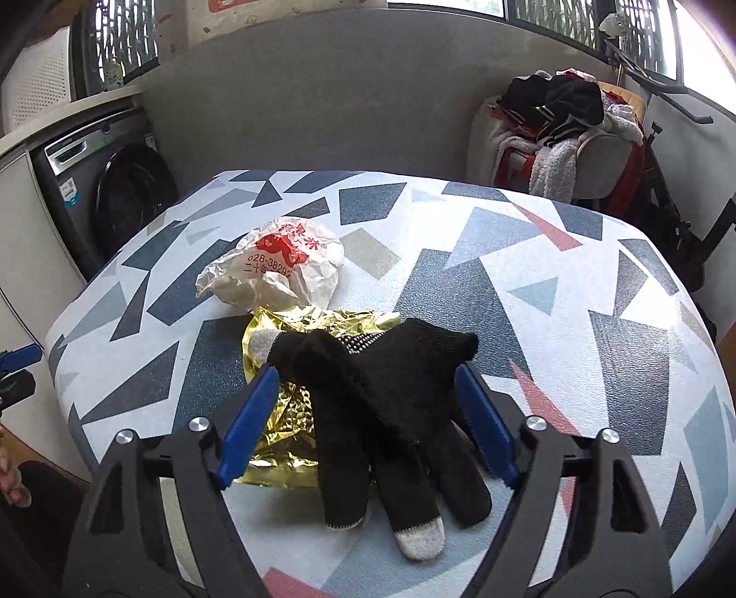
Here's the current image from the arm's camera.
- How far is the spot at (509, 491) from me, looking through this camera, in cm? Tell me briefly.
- The camera is separated from the spot at (509, 491) by 11.7 cm.
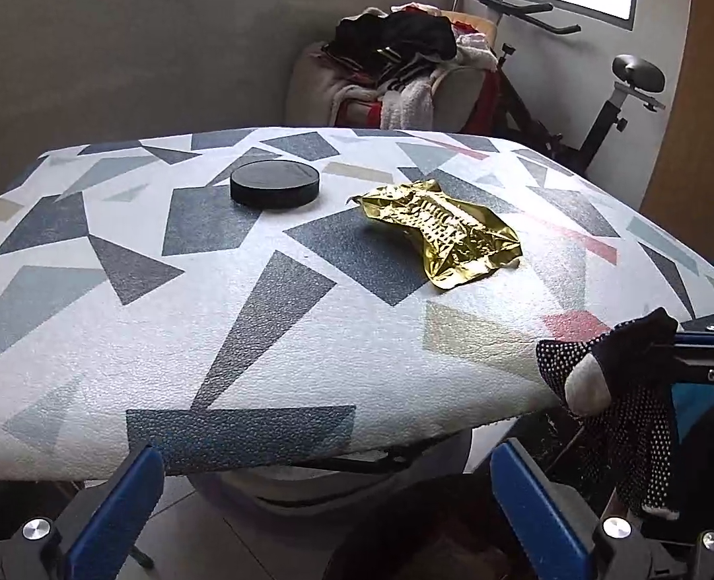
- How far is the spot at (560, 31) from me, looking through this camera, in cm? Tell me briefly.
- The camera is separated from the spot at (560, 31) by 127.7 cm.
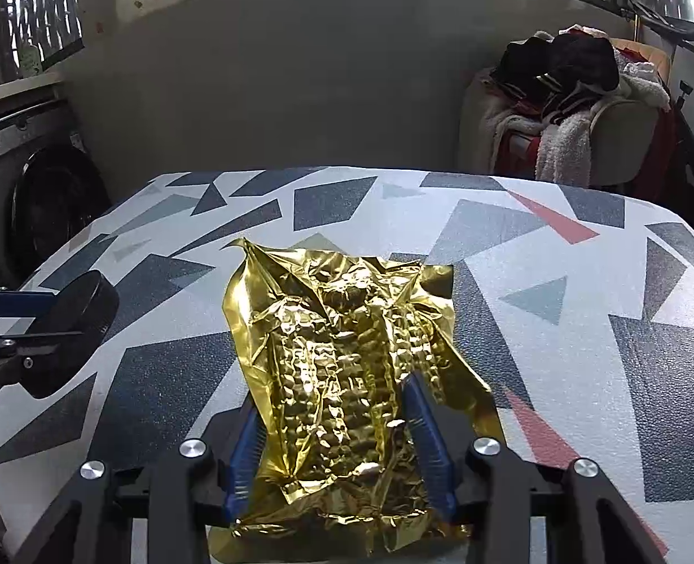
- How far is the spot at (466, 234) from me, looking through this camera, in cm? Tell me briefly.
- The camera is separated from the spot at (466, 234) by 30.4 cm.
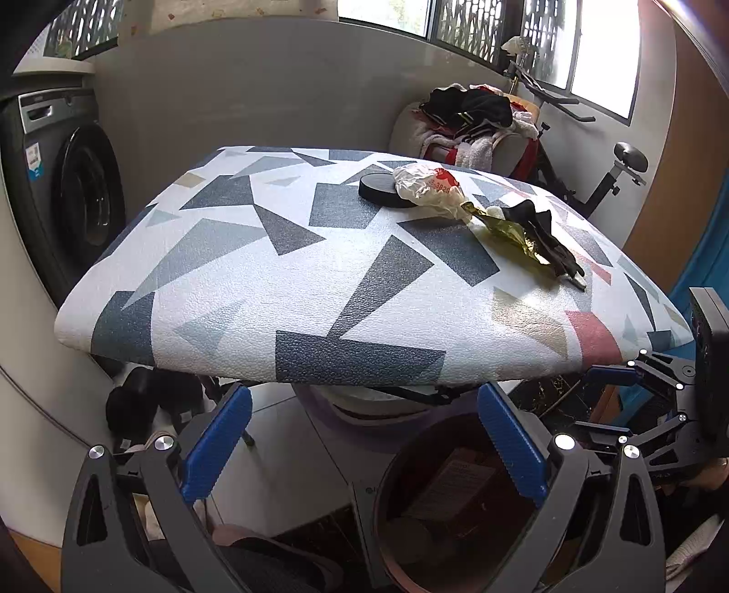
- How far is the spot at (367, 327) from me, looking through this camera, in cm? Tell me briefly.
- The camera is separated from the spot at (367, 327) by 20.0 cm.
